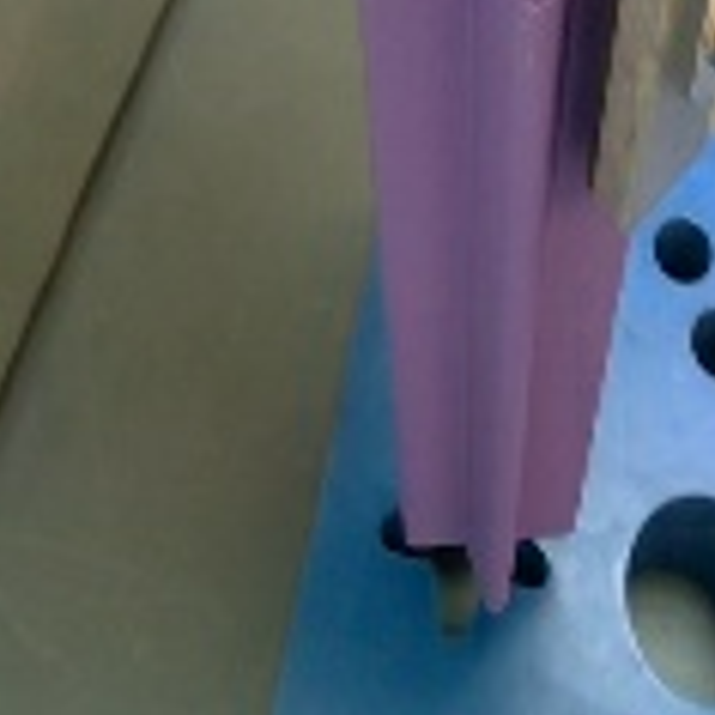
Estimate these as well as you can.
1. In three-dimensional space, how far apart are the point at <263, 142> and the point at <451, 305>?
21.2 cm
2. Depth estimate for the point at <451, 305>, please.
17.9 cm
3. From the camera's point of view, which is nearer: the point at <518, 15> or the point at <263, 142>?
the point at <518, 15>
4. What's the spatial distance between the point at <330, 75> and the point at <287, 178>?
4.1 cm
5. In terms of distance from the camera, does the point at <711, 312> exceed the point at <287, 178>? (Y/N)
N
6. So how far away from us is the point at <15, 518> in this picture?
32.8 cm
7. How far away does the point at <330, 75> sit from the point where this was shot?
38.5 cm
